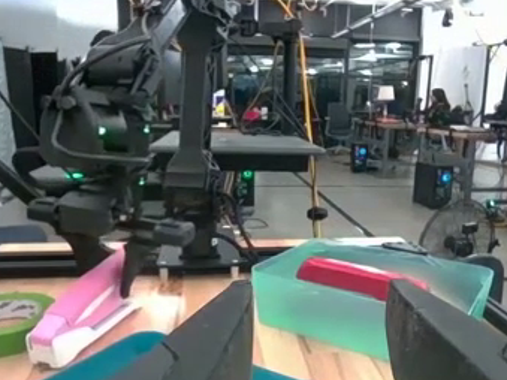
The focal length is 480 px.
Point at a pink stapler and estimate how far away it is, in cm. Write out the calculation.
Pixel: (88, 310)
Edge pixels: (30, 355), (118, 285)
Size in the image = √((118 − 30)² + (355 − 285)²) = 112 px
True size ≈ 12.2 cm
Distance = focal length × true size / size in the image = 480 × 12.2 / 112 = 52.3 cm
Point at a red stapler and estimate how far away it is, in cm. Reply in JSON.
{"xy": [340, 274], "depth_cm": 58.1}
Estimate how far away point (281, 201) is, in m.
4.601
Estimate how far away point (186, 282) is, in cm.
71.4
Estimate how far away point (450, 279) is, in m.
0.625
